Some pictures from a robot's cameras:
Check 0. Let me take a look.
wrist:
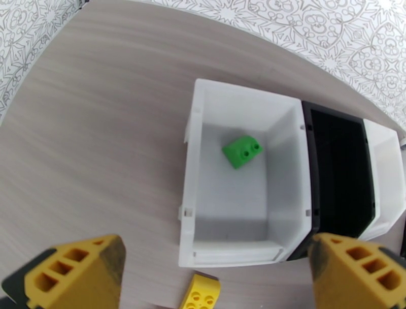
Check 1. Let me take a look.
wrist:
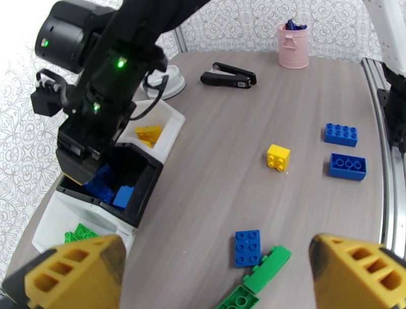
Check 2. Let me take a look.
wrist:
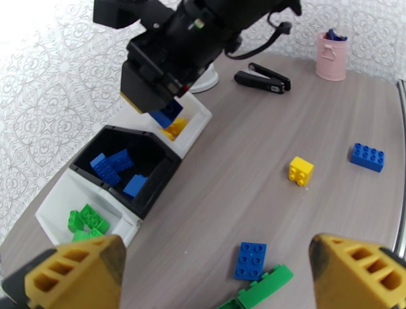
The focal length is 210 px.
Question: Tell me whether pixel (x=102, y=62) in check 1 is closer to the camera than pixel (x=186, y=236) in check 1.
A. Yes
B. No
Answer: A. Yes

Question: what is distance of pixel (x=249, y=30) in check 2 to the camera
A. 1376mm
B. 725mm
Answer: B. 725mm

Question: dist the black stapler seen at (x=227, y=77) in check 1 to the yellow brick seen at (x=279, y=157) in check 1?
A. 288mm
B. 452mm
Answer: A. 288mm

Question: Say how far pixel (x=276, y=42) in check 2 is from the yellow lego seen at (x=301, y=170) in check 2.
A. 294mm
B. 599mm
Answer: B. 599mm

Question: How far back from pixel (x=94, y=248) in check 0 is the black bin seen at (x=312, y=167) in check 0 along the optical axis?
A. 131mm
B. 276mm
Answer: A. 131mm

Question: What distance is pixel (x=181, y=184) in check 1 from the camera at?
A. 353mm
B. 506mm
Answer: A. 353mm

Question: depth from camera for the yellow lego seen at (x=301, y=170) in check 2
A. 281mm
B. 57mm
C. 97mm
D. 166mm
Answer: A. 281mm

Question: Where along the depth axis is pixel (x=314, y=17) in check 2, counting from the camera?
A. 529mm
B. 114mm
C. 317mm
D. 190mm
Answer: A. 529mm

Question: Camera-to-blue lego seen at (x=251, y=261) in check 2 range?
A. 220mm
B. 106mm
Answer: A. 220mm

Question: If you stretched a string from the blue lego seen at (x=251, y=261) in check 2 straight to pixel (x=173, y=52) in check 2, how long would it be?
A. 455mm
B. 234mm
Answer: B. 234mm

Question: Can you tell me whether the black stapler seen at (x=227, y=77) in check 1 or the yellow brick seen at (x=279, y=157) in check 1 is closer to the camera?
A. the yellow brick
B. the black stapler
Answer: A. the yellow brick

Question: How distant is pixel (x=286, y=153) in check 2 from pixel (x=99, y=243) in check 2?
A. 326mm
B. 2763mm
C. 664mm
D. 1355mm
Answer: A. 326mm

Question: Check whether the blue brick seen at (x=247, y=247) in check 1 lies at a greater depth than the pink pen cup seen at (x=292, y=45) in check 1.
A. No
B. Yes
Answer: A. No

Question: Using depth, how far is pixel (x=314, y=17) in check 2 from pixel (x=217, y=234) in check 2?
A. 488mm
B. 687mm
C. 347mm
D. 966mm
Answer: B. 687mm

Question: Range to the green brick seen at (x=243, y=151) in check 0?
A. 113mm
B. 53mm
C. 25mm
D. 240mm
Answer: D. 240mm

